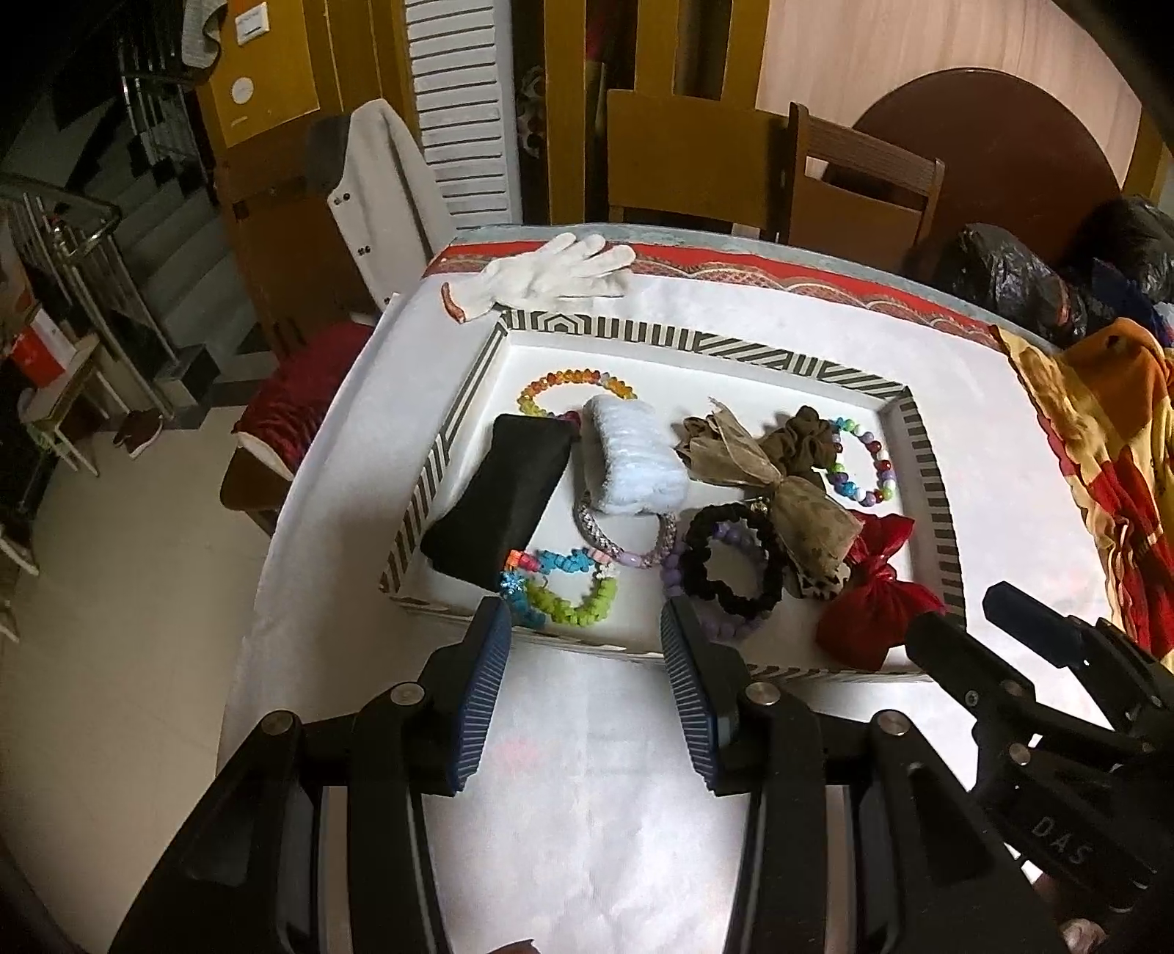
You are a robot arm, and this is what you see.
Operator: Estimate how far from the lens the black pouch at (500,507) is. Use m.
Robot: Roughly 0.236 m from the viewpoint.
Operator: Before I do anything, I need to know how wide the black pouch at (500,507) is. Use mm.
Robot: Probably around 46 mm.
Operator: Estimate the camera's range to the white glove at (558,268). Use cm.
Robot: It's about 40.0 cm away.
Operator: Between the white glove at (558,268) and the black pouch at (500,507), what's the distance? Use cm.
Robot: Best guess: 27.9 cm.
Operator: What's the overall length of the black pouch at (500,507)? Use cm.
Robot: Roughly 11.0 cm at its longest.
